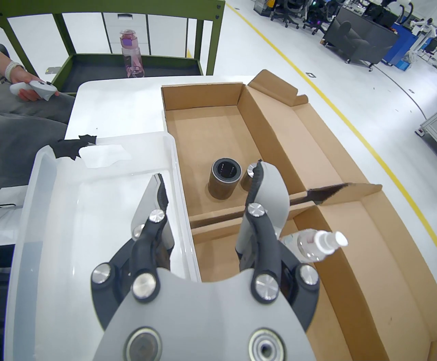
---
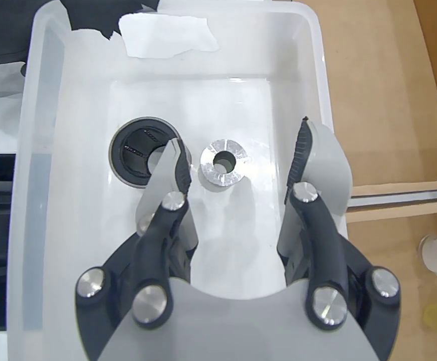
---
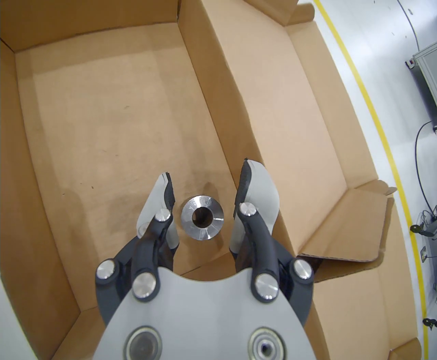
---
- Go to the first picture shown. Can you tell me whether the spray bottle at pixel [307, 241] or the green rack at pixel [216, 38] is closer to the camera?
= spray bottle
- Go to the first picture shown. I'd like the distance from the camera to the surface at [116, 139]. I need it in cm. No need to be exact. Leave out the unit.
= 25
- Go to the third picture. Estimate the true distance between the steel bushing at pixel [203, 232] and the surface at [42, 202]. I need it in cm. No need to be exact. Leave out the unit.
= 17
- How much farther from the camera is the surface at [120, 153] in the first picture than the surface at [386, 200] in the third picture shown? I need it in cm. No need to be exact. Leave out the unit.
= 8
